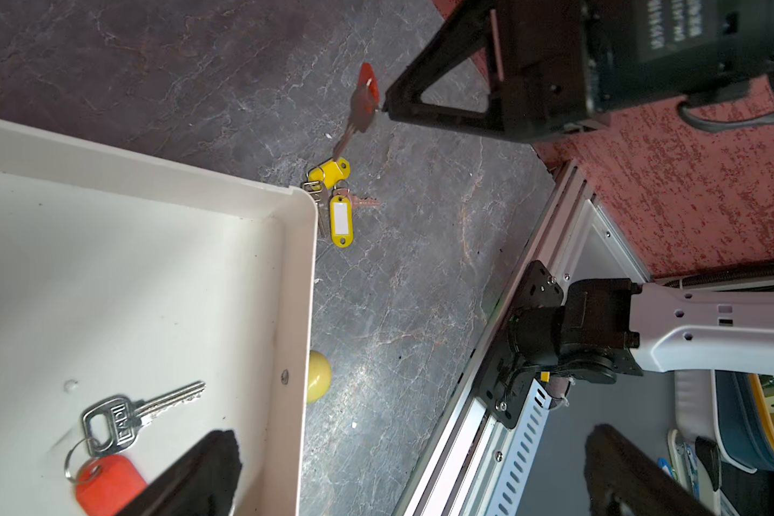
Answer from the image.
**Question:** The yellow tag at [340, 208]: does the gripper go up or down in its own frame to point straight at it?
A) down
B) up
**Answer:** A

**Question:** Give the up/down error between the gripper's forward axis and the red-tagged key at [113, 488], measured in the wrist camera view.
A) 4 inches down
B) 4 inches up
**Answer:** A

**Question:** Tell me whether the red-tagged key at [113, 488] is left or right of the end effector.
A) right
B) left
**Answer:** B

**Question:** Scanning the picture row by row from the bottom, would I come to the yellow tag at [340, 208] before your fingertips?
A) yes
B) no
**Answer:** B

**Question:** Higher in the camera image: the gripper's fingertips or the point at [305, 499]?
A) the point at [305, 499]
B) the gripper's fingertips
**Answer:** B

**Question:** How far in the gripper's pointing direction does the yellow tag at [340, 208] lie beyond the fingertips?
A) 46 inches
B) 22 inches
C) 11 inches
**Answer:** C

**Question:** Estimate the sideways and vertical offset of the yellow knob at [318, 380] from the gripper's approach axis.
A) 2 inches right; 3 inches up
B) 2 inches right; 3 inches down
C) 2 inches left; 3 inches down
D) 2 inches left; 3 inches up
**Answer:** C

